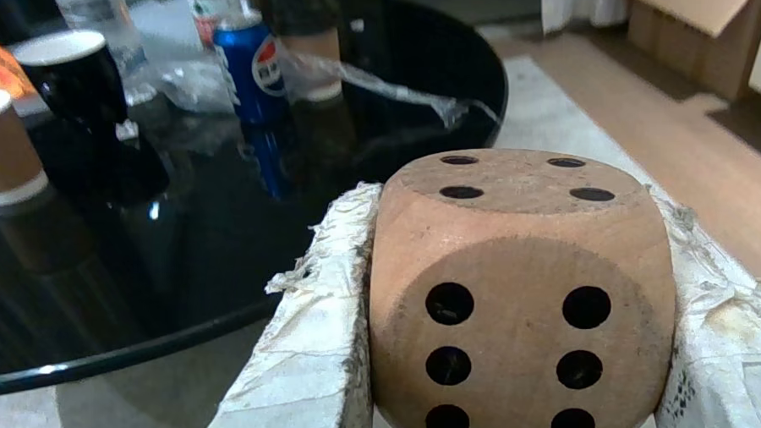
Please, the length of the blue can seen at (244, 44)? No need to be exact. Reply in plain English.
Judging from the image, the blue can seen at (244, 44) is about 5 inches long.

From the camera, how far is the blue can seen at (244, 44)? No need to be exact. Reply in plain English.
The blue can seen at (244, 44) sits 23 inches from the camera.

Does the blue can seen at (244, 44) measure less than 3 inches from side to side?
yes

